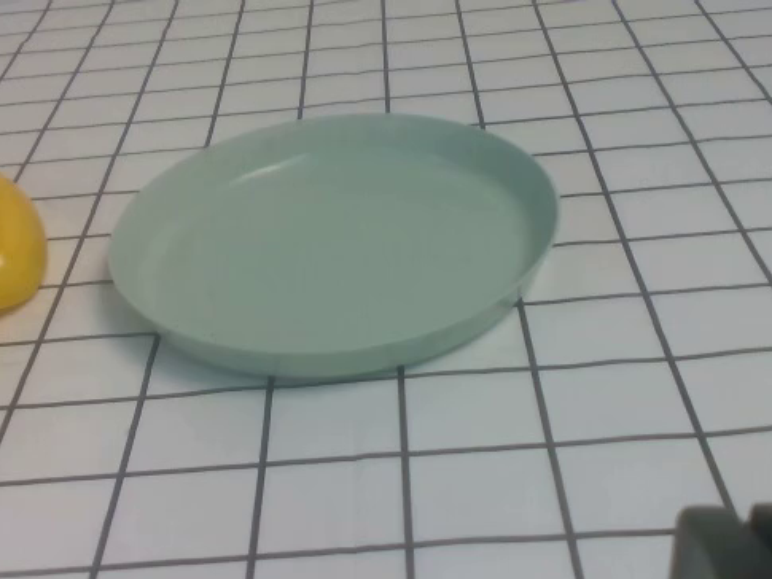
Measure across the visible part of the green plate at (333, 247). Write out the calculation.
Actual size ≈ 18.2 cm
Edge pixels: (108, 258), (553, 239)
Apparent size = sqrt((553 - 108)^2 + (258 - 239)^2) = 445 px
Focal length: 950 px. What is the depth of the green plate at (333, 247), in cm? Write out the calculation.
Distance from the camera = focal length * actual size / apparent size = 950 * 18.2 / 445 = 38.9 cm
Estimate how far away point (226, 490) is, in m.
0.310
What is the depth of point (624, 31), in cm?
60.5
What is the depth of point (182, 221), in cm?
43.3
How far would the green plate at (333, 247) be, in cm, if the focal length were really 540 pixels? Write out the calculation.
Distance from the camera = focal length * actual size / apparent size = 540 * 18.2 / 445 = 22.1 cm
